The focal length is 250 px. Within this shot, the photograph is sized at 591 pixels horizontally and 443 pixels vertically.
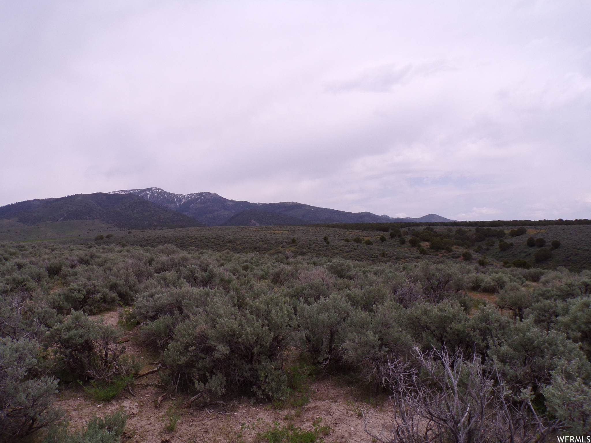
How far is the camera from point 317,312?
531 centimetres

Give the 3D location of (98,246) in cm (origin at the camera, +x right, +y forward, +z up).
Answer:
(-1850, 2364, -237)

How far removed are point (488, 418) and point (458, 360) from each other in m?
0.62

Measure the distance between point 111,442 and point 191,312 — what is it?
9.76 feet

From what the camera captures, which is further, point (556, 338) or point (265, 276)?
point (265, 276)

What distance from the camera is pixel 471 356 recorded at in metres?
4.25

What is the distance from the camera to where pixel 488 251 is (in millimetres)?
36219

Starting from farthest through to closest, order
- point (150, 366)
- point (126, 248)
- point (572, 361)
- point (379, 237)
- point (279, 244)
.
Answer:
point (379, 237), point (279, 244), point (126, 248), point (150, 366), point (572, 361)

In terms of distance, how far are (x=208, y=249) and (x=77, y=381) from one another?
97.3 feet

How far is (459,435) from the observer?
215 centimetres

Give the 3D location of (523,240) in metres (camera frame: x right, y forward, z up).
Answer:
(33.01, 36.47, -2.78)

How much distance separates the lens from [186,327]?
4711mm

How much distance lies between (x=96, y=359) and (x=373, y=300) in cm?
593

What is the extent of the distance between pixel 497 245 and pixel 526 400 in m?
44.9

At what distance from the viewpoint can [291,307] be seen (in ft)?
19.2

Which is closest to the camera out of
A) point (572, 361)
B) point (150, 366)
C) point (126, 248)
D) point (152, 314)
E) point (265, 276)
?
point (572, 361)

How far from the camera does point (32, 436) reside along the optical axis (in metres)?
2.84

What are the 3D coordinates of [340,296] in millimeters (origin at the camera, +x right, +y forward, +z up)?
(1162, 6566, -1943)

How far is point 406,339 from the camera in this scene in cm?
428

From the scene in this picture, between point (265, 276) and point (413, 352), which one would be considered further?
point (265, 276)

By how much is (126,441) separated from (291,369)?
99.8 inches

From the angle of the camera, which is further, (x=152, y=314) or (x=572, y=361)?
(x=152, y=314)

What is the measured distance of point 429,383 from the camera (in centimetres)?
375
